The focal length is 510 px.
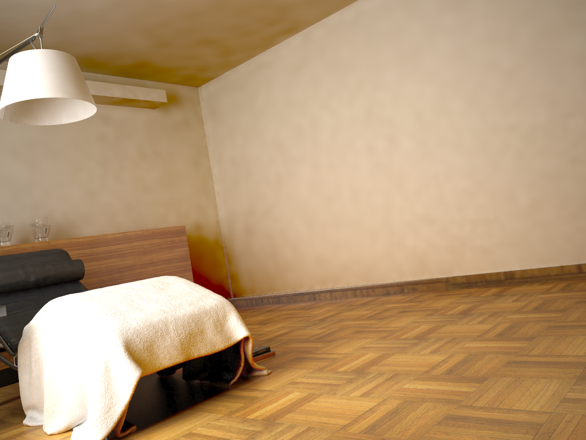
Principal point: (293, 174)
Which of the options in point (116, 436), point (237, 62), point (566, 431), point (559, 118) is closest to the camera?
point (566, 431)

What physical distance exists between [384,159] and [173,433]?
290cm

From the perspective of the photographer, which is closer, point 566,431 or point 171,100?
point 566,431

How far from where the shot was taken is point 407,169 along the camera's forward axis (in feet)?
13.2

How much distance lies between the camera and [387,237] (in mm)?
4170

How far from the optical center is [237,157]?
5351mm

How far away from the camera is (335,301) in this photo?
14.4 feet

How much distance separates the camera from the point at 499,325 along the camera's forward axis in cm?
240

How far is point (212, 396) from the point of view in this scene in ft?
6.83

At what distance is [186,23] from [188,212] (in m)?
2.00

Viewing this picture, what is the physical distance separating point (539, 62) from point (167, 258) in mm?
3308

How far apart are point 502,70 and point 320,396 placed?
267 cm

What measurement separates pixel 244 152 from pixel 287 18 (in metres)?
1.50

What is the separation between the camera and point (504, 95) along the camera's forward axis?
353cm

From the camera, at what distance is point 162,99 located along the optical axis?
5062mm

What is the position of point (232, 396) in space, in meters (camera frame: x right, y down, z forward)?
(-0.24, 0.89, 2.03)

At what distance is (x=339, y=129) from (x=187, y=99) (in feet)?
6.54

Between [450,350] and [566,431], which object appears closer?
[566,431]

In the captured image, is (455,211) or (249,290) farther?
(249,290)

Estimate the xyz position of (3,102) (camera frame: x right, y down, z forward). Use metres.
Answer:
(-1.35, -0.33, 2.35)

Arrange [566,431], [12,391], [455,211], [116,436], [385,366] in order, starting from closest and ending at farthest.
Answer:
1. [566,431]
2. [116,436]
3. [385,366]
4. [12,391]
5. [455,211]

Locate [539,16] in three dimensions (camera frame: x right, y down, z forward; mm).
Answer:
(1645, -1048, 3367)

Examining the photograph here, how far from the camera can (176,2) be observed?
3.80 meters
